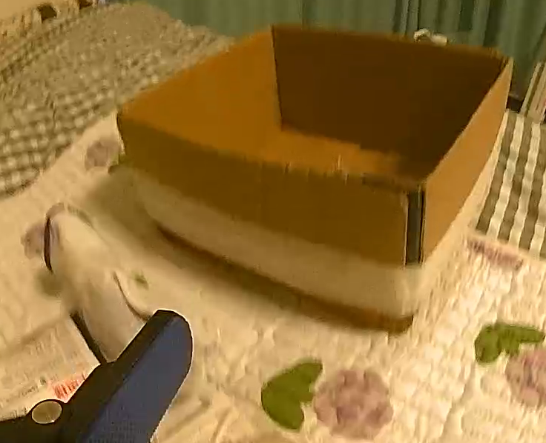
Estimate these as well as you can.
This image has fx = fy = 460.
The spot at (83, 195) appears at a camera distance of 40.3 cm.
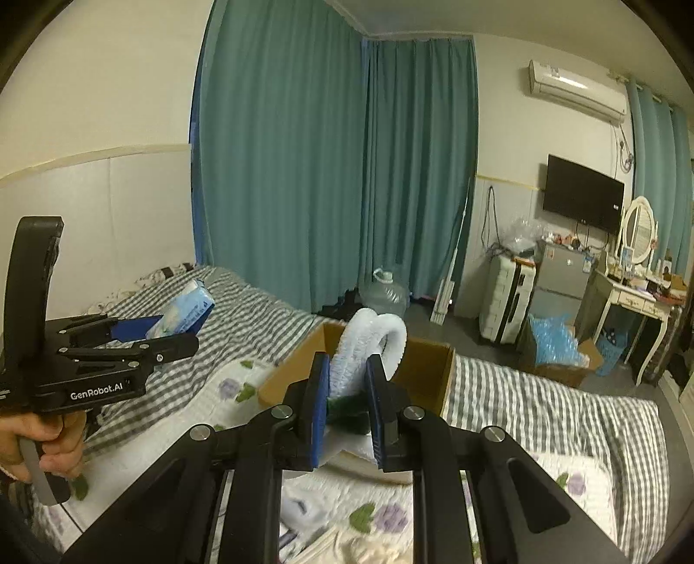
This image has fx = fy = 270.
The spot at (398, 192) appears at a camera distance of 208.3 cm.
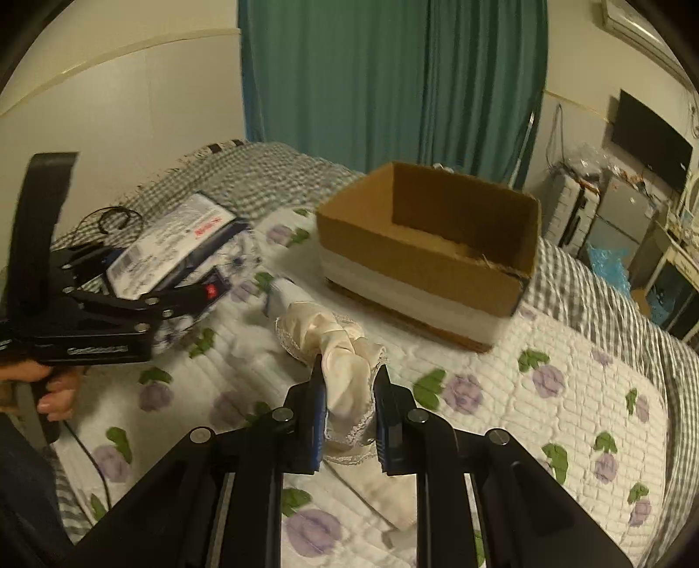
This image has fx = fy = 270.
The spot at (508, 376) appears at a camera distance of 24.0 cm.
